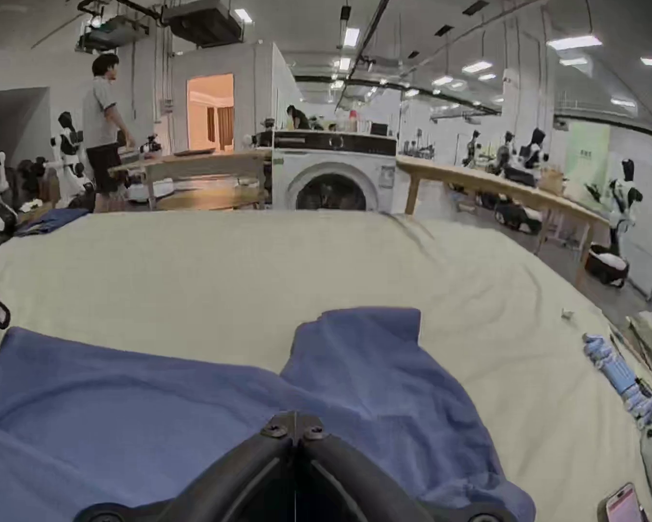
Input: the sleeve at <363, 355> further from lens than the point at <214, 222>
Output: No
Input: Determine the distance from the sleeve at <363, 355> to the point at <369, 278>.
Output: About 8.6 inches.
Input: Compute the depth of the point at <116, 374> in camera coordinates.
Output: That's 8.6 inches.
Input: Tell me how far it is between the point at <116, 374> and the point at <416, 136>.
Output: 313.6 inches
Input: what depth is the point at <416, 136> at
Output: Roughly 268.7 inches.
